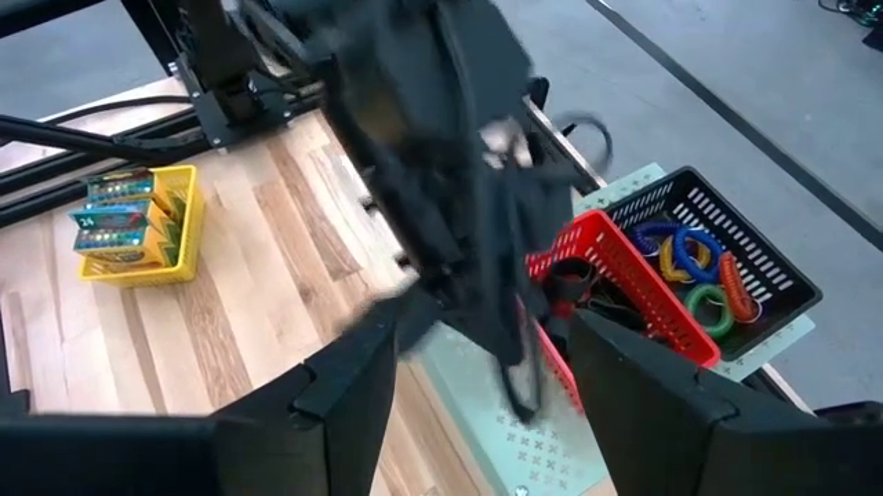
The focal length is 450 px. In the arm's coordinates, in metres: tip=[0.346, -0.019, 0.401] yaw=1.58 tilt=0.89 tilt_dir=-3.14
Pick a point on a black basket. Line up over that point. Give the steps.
Black basket: at (766, 269)
Spot straight below the gripper: (448, 469)
Gap right in the picture: about 0.272 m
Gap up in the picture: about 0.142 m
Picture right, in the arm's axes = (cos(yaw), sin(yaw)) = (cos(1.58), sin(1.58)) = (-0.009, 1.000)
Picture up, in the arm's axes = (-sin(yaw), cos(yaw)) = (-1.000, -0.009)
Move = gap right * picture right + gap up * picture up = 0.272 * (-0.009, 1.000) + 0.142 * (-1.000, -0.009) = (-0.144, 0.271) m
New position = tip + move = (0.346, -0.019) + (-0.144, 0.271) = (0.202, 0.252) m
Distance to move = sqrt((-0.144)^2 + 0.271^2) = 0.307 m
Already lined up (within 0.02 m)? 0.307 >= 0.02, so no
